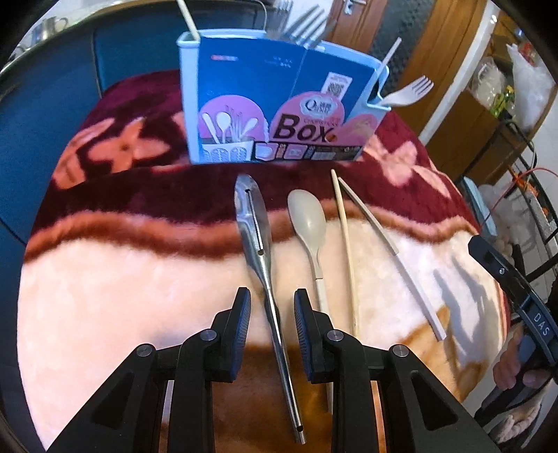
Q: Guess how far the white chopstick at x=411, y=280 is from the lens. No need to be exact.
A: 0.15 metres
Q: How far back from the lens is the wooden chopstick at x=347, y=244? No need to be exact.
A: 0.15 metres
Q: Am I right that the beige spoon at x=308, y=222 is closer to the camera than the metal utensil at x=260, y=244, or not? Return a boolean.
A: false
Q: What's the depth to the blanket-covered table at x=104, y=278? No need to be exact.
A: 0.11 metres
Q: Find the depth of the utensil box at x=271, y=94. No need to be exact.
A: 0.12 metres
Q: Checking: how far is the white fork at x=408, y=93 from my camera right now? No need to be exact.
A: 0.15 metres
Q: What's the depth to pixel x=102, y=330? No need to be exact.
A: 0.10 metres
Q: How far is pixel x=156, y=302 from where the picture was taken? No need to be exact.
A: 0.11 metres
